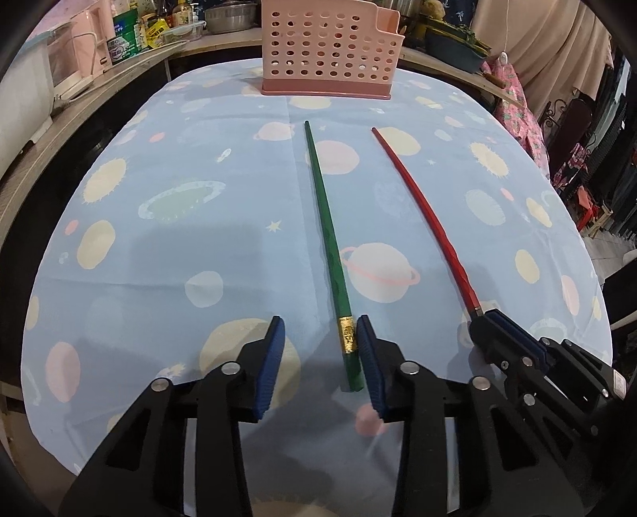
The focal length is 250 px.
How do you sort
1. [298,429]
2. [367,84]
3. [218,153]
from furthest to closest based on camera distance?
[367,84] → [218,153] → [298,429]

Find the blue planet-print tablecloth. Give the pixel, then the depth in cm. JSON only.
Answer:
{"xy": [199, 239], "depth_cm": 15.0}

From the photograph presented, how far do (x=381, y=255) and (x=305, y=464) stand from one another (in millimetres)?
133

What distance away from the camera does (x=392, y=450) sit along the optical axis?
3.78 inches

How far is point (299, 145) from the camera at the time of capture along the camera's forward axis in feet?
0.683

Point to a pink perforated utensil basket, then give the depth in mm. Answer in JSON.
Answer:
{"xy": [326, 48], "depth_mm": 221}

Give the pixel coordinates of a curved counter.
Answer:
(60, 119)

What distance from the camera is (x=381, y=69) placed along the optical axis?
0.835 feet

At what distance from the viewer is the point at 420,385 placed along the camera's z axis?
6.7cm

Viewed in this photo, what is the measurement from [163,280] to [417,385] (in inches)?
5.90

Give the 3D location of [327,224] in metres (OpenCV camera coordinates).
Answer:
(0.005, -0.022, 0.162)

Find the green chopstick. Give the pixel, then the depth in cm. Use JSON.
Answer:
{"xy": [326, 223], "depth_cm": 16.3}

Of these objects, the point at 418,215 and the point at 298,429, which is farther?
the point at 418,215

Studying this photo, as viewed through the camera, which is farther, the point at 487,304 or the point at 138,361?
the point at 487,304

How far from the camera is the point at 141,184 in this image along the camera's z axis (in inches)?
6.83

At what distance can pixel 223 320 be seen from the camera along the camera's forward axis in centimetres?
12.6

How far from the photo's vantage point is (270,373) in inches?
3.38

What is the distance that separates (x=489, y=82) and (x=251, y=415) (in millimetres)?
1121

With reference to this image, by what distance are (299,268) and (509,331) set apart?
5.11 inches

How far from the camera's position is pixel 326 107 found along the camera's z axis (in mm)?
254

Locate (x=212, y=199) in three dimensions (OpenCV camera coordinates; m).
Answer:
(-0.080, -0.044, 0.169)
